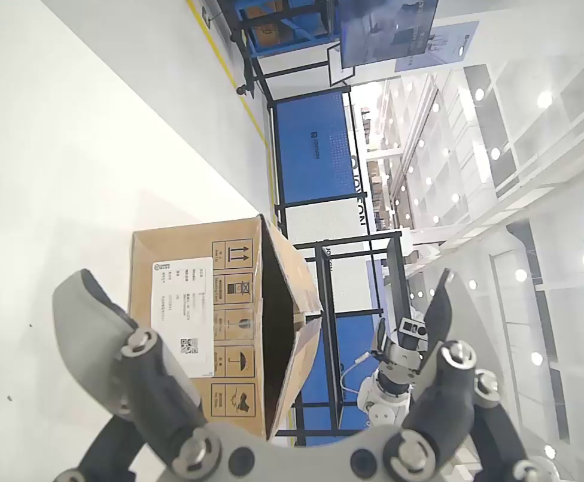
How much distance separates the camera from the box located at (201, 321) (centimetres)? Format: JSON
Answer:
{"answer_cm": 30.7}
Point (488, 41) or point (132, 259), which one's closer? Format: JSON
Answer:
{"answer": "point (132, 259)"}
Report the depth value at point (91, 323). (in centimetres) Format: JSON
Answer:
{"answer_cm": 7.6}
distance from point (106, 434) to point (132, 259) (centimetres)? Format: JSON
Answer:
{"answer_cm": 30.0}
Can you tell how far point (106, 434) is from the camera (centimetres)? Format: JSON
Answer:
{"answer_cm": 7.9}
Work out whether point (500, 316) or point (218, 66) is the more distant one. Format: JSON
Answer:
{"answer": "point (500, 316)"}
